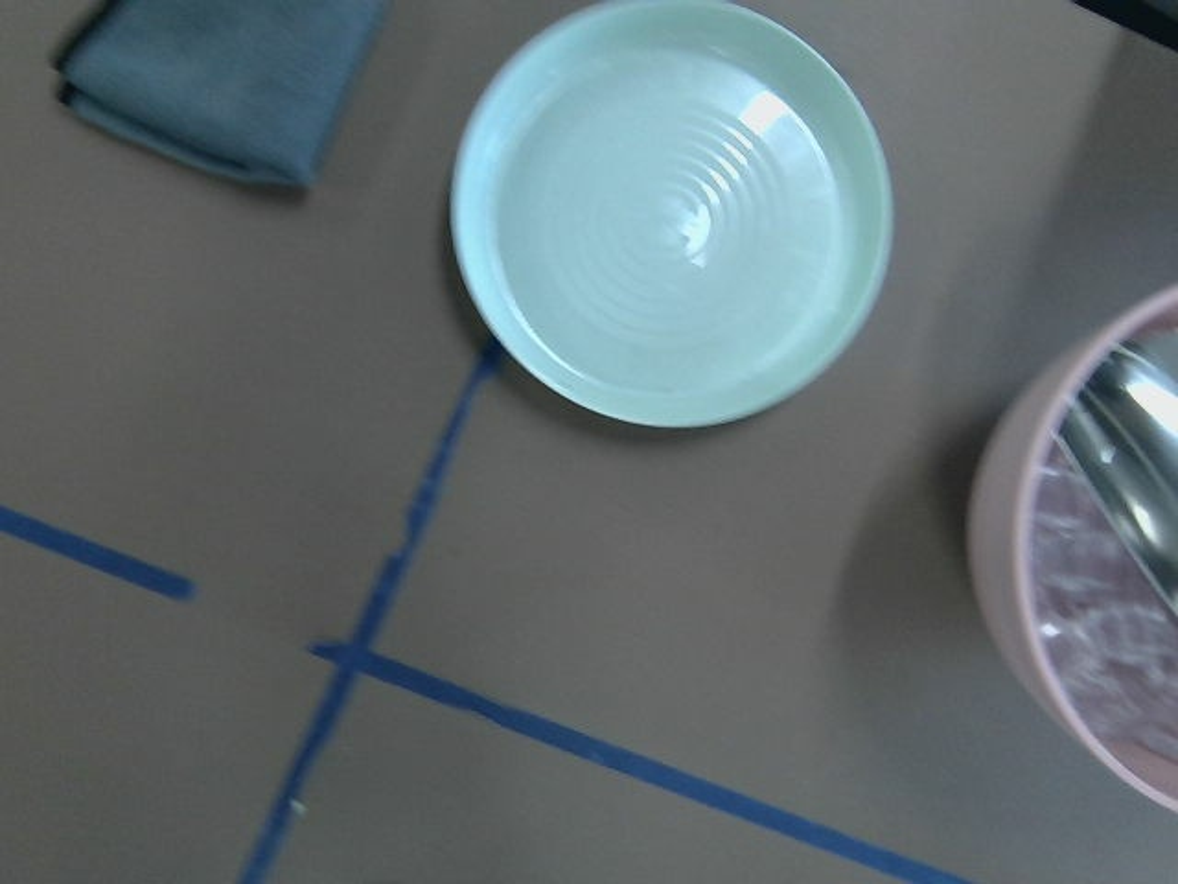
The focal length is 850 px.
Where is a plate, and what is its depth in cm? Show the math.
Pixel: (672, 194)
Edge pixels: (451, 213), (889, 213)
Apparent size = 889 - 451 = 438 px
Physical size ~ 19.3 cm
Depth = focal length * physical size / apparent size = 850 * 19.3 / 438 = 37.5 cm
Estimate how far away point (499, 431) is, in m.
0.369
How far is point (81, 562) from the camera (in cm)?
35.1
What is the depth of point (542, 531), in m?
0.368
